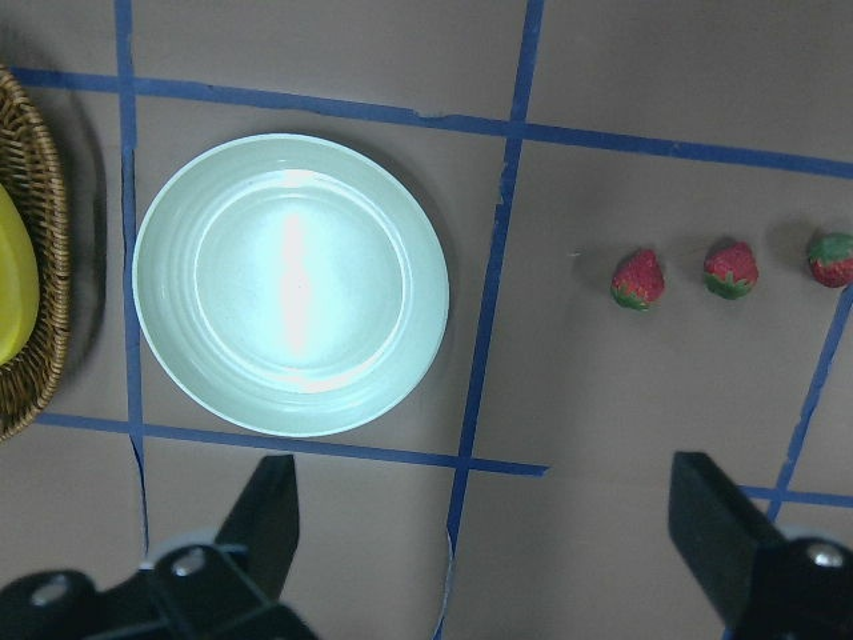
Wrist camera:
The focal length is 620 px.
The true width of the plate near <291, 294> is 19.6 cm.
Measured across, the strawberry near <637, 279> comes to 3.5 cm.
Along the camera's viewing axis, the strawberry near <637, 279> is 38.5 cm out.
Taking depth into account, the plate near <291, 294> and the strawberry near <637, 279> are 22.1 cm apart.
